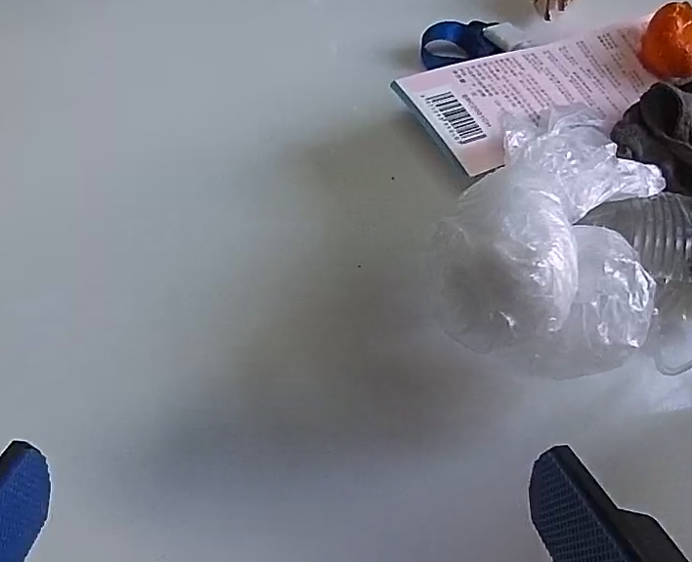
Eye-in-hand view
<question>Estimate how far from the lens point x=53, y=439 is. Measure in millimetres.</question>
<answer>It's roughly 208mm from the lens.</answer>
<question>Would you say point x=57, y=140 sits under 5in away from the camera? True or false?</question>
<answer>false</answer>
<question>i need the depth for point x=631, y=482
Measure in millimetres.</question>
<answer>Around 208mm.</answer>
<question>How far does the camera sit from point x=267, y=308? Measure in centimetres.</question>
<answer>I'd say 23.7cm.</answer>
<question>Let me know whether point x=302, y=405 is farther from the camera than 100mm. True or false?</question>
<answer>true</answer>
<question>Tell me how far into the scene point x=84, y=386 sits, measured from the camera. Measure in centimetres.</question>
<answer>About 21.8cm.</answer>
